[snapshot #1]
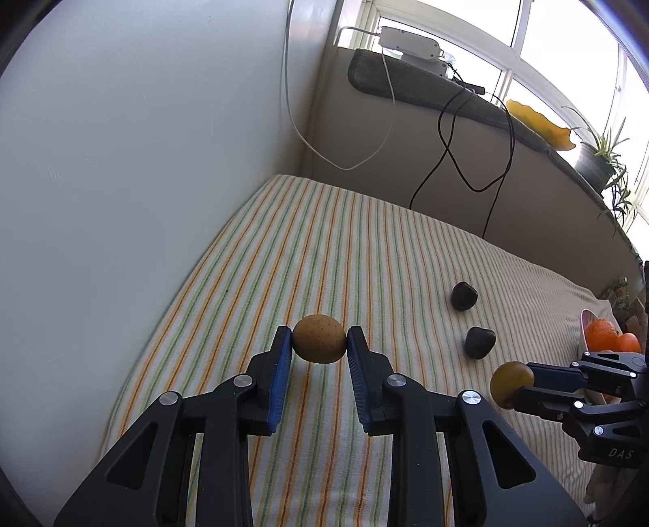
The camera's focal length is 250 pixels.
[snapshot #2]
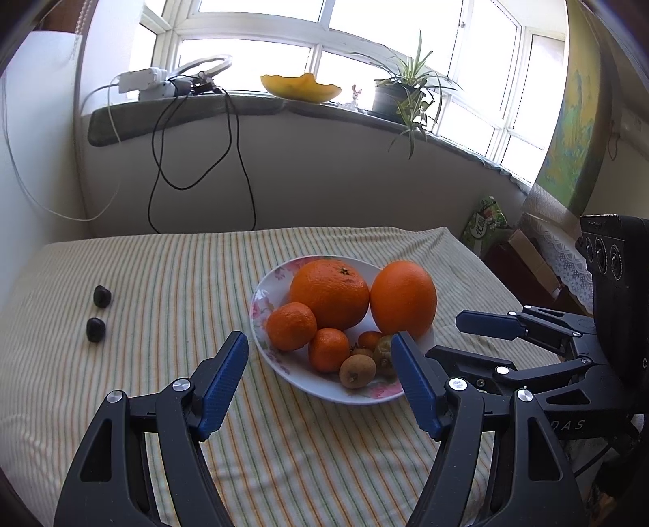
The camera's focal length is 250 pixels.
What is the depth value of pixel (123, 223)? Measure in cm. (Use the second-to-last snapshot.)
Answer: Around 8.4 centimeters
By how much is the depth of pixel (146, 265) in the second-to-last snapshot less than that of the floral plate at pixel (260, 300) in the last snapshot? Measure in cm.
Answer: 11.0 centimeters
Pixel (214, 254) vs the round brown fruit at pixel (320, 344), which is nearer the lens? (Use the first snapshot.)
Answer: The round brown fruit at pixel (320, 344)
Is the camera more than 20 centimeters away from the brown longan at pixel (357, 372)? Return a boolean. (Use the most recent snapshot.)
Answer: False
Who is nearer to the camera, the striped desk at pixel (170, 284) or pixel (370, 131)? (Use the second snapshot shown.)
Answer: The striped desk at pixel (170, 284)
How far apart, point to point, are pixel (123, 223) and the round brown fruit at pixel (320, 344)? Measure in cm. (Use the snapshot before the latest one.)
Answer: Around 10.8 centimeters
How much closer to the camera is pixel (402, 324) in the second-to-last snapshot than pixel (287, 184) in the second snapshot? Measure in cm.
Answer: 35.9 centimeters
